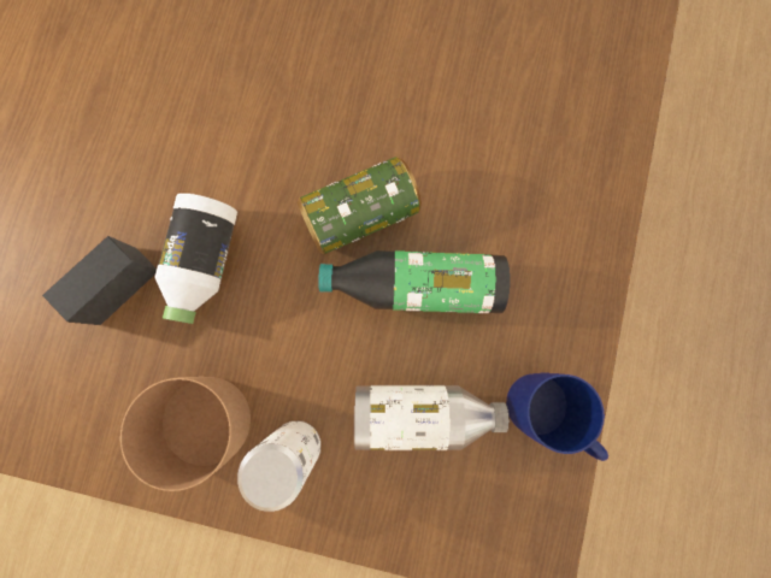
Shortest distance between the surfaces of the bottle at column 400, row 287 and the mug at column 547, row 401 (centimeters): 7.2
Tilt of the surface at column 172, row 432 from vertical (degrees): 90
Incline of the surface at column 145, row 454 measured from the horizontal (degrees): 88
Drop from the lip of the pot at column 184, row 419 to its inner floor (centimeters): 7.8
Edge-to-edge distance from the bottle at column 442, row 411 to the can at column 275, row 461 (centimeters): 3.9
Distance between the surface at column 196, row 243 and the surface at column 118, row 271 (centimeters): 8.3
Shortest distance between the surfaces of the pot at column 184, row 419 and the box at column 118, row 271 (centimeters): 11.0
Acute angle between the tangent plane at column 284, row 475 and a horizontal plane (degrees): 0
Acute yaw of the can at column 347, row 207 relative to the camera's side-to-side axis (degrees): 25
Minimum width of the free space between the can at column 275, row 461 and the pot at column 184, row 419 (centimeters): 2.5
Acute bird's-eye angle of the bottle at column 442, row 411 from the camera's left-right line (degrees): 0
